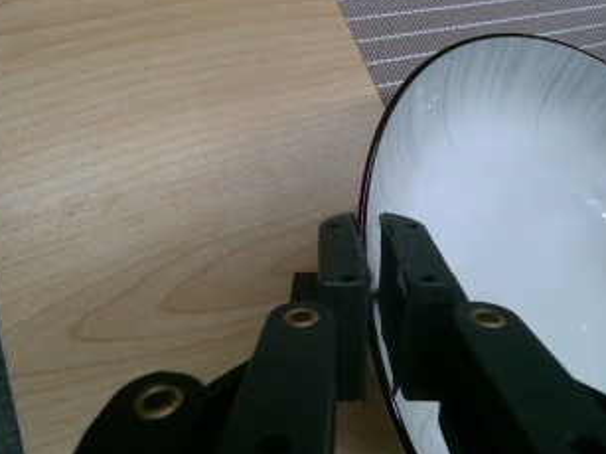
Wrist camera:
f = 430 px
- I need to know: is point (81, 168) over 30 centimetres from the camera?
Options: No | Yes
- No
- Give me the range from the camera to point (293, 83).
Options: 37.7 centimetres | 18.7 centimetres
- 18.7 centimetres
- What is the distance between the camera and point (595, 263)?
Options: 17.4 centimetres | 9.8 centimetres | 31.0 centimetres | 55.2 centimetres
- 17.4 centimetres
